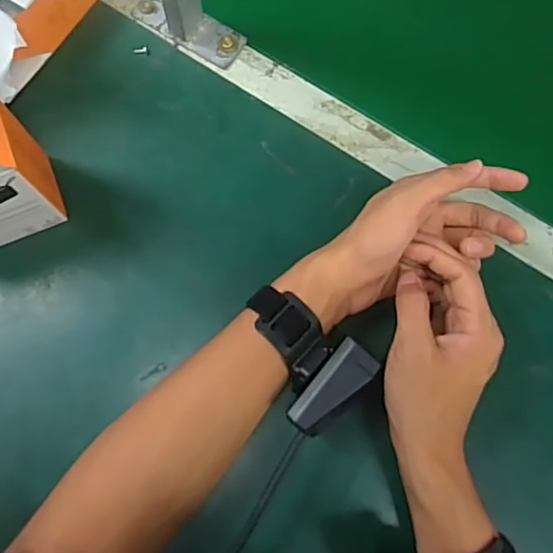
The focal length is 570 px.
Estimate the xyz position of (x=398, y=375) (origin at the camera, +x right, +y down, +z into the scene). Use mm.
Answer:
(78, 60, 382)

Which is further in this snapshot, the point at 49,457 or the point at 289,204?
the point at 289,204

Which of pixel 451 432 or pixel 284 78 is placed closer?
pixel 451 432

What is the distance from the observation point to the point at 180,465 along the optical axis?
0.371 m

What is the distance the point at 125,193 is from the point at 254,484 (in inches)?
9.39

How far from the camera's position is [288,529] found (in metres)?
0.423

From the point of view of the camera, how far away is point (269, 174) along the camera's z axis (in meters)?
0.470

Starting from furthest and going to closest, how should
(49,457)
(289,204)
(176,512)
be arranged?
1. (289,204)
2. (49,457)
3. (176,512)

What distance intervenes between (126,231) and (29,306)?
9.2cm

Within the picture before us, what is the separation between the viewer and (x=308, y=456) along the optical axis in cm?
42.9

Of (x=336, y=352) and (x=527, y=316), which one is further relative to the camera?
(x=527, y=316)

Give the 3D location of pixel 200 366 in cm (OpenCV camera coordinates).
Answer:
(-5.1, 5.6, 38.6)

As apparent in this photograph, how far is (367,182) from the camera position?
1.555 feet

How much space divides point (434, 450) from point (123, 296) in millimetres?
243

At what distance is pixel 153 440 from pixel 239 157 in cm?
22.9

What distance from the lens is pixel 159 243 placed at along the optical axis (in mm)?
453

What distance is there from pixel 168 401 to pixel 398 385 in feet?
0.484

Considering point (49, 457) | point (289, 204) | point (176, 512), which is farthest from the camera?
point (289, 204)

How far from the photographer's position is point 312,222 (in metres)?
0.464

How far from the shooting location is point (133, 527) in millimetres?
354

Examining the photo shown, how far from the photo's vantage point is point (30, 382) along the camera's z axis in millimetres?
430

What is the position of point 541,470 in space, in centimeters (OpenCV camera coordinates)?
(19.0, 13.6, 44.4)

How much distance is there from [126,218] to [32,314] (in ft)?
0.329
